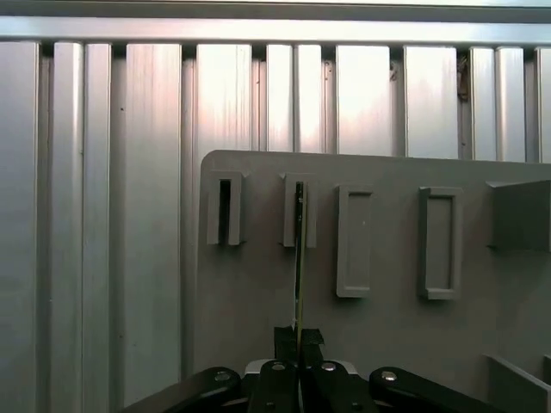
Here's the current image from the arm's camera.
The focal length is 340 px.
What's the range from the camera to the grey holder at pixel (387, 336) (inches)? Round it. The camera is 7 in from the grey holder at pixel (387, 336).
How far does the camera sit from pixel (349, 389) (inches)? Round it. Approximately 4 in.
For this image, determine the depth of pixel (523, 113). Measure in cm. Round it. Looks like 20 cm.
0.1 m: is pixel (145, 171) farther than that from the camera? Yes
